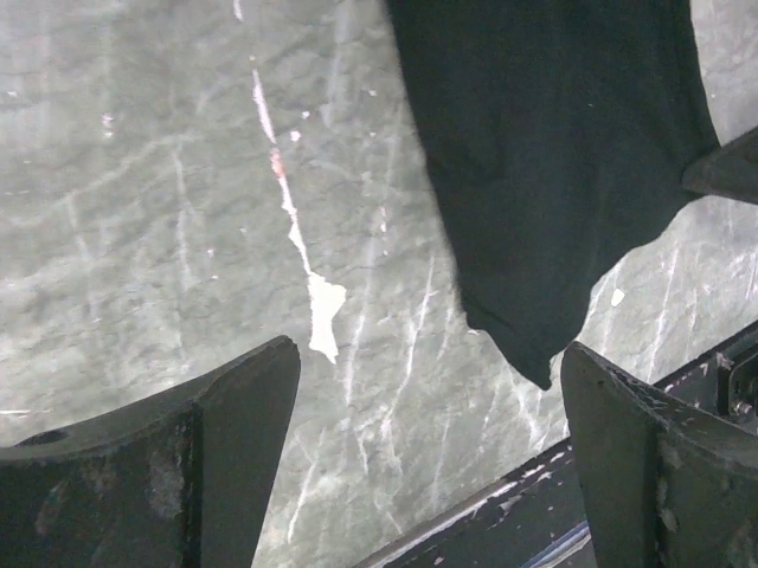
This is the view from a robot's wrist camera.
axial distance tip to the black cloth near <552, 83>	14.5 cm
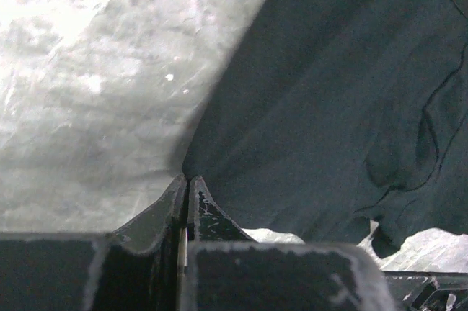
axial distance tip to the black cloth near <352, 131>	5.9 cm
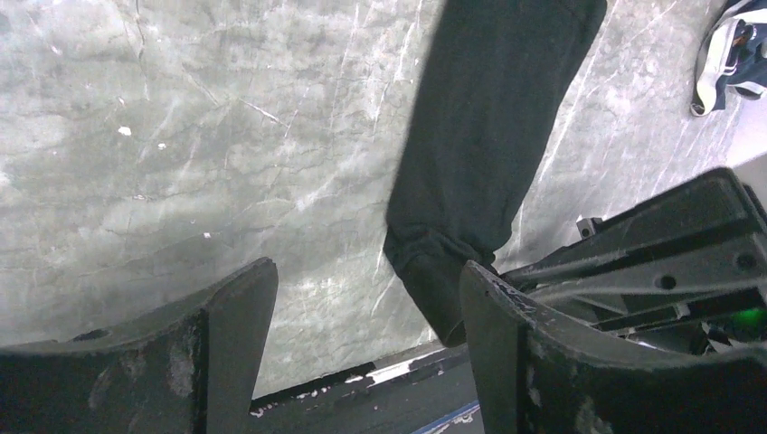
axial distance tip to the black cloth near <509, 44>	12.4 cm
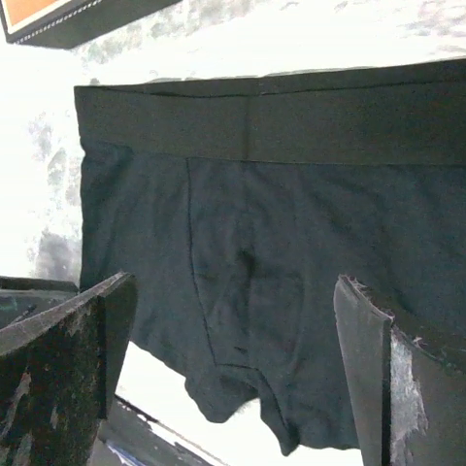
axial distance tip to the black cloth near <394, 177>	8.0 cm
